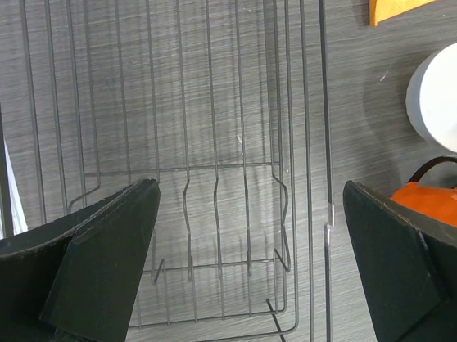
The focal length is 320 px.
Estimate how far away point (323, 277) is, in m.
0.392
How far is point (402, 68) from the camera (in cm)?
38.9
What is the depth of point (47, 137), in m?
0.339
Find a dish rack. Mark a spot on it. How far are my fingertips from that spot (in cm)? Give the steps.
Where the fingertips would meet: pixel (250, 186), depth ≈ 14.9 cm
Dish rack: pixel (172, 79), depth ≈ 35.3 cm
Forward = object depth - fingertip depth = 35.3 - 14.9 = 20.4 cm
Right of the fingertips ≈ -9.1 cm
Down from the fingertips ≈ -9.2 cm
Distance = sqrt(forward^2 + right^2 + down^2) = sqrt(20.4^2 + (-9.1)^2 + (-9.2)^2) = 24.2 cm
